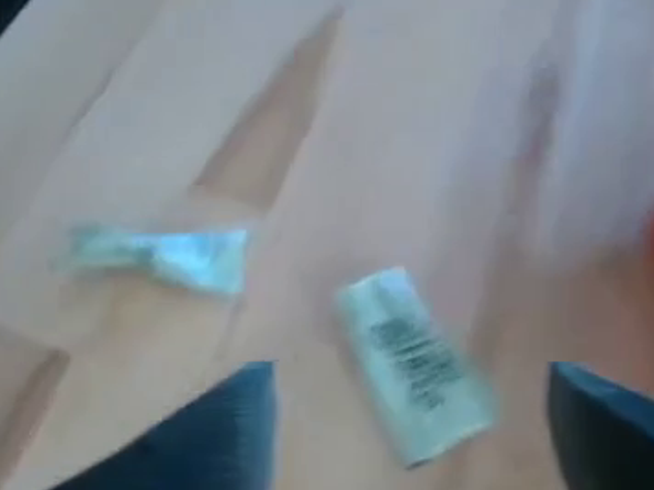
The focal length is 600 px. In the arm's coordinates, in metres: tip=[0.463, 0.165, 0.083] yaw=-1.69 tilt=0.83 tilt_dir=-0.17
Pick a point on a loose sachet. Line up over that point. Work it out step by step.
Loose sachet: pixel (410, 388)
Where the gripper would land: (380, 468)
Gap right in the picture ≈ 0.010 m
Gap up in the picture ≈ 0.025 m
Picture right, in the arm's axes = (cos(yaw), sin(yaw)) = (cos(-1.69), sin(-1.69)) = (-0.119, -0.993)
Picture up, in the arm's axes = (-sin(yaw), cos(yaw)) = (0.993, -0.119)
Move = gap right × picture right + gap up × picture up = 0.010 × (-0.119, -0.993) + 0.025 × (0.993, -0.119) = (0.024, -0.013) m
Target = tip + move = (0.463, 0.165) + (0.024, -0.013) = (0.487, 0.152) m
Length of the move = √(0.024² + (-0.013)²) = 0.027 m
Lined up before the move (within 0.02 m)? 0.027 ≥ 0.02, so no
